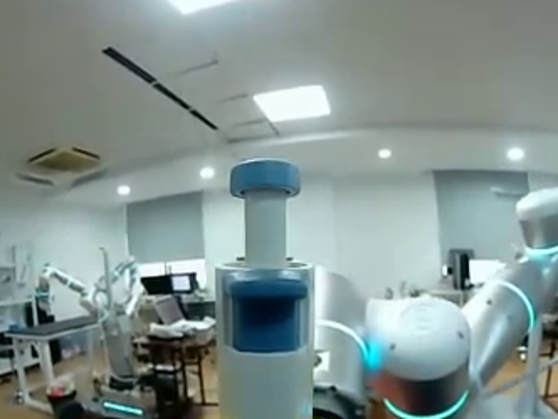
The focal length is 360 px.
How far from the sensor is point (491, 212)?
4.864 metres

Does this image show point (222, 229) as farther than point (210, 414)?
Yes

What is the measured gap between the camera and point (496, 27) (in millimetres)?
1825

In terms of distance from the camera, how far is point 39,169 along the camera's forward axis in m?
3.732

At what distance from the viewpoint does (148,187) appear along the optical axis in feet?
17.381

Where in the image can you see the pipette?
(263, 377)

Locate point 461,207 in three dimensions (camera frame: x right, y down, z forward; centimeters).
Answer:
(277.3, -14.8, 499.1)

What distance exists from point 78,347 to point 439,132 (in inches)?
225.14

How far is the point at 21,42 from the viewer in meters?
1.586

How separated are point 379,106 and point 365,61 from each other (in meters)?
0.863

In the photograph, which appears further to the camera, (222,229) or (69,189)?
(222,229)

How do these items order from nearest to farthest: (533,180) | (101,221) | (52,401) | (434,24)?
(434,24) < (52,401) < (533,180) < (101,221)

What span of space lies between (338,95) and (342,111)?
37.8cm

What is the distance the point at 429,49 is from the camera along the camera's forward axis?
2.244 m

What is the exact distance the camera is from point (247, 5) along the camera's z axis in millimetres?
1826

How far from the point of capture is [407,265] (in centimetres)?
504.1

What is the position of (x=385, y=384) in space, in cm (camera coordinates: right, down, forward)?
(10.8, 16.7, 31.0)

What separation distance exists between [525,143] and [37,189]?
256.30 inches
